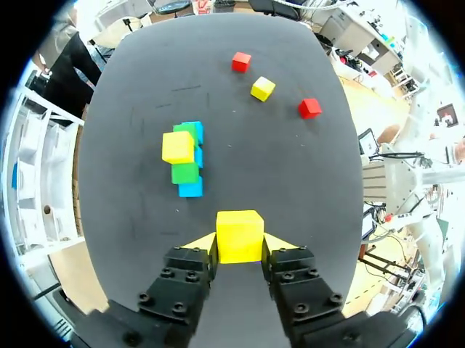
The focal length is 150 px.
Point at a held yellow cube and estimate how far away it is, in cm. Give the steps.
Position in the image: (240, 236)
Endpoints: (216, 237), (264, 236)
Apparent span = sqrt((264 - 216)**2 + (237 - 236)**2) = 48 px
Actual span ~ 3.2 cm
Distance from the camera = focal length * actual span / apparent span = 150 * 3.2 / 48 = 10.0 cm
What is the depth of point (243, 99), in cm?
25.8
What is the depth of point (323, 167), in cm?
26.3
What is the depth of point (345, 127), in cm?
27.7
